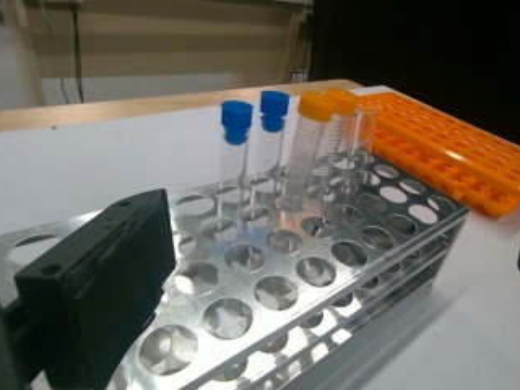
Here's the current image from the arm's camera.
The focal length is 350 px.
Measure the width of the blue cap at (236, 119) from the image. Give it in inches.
That'd be about 0.6 inches.
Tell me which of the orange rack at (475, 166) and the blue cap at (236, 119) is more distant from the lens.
The farther one is the orange rack.
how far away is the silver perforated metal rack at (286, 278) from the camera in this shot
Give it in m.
Maybe 0.158 meters.
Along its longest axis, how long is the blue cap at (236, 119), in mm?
21 millimeters end to end.
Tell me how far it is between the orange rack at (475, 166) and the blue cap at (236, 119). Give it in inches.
About 11.3 inches apart.
